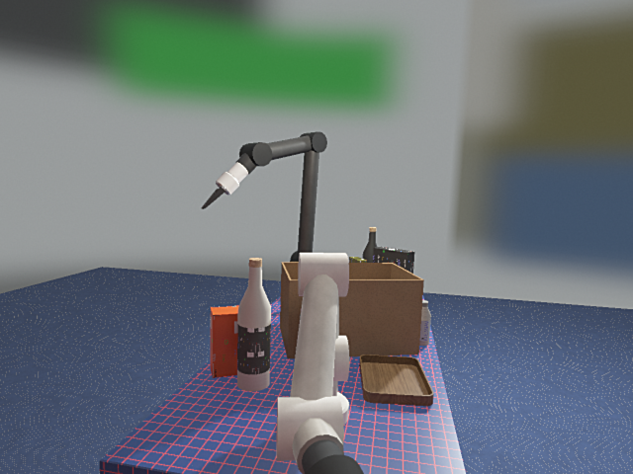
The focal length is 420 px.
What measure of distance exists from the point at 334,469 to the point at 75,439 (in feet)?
7.725

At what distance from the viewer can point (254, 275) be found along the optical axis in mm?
945

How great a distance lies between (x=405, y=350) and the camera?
1.194 meters

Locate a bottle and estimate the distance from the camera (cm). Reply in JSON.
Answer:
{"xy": [254, 333], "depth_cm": 93.8}

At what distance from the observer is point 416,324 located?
119.0cm

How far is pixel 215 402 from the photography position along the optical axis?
0.901 m

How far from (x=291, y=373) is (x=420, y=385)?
31.8cm

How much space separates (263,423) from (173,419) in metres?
0.180

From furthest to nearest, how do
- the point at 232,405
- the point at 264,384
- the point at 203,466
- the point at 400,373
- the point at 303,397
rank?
the point at 400,373 > the point at 264,384 > the point at 232,405 > the point at 203,466 > the point at 303,397

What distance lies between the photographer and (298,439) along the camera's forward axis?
589 mm

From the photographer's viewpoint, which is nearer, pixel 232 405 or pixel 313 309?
pixel 313 309

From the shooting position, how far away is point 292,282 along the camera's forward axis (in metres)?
1.114

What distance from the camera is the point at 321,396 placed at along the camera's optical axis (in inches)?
25.78

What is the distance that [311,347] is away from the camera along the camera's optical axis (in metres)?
0.711

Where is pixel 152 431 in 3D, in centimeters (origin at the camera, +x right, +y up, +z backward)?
(-31.0, -36.8, -79.1)

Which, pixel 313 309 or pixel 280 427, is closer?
pixel 280 427

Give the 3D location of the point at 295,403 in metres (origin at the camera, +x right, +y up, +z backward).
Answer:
(-0.032, -0.253, -0.635)

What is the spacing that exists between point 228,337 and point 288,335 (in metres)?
0.182

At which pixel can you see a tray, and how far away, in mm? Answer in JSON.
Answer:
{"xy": [395, 380], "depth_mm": 1027}
